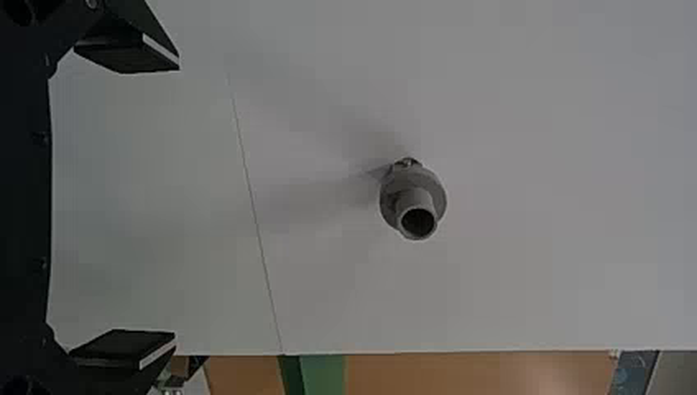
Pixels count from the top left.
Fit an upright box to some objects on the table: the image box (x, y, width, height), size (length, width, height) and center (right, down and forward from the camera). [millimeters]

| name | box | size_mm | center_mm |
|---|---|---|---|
| gray plastic pipe fitting | [380, 158, 67, 82] | [65, 55, 125] | [66, -7, 374] |

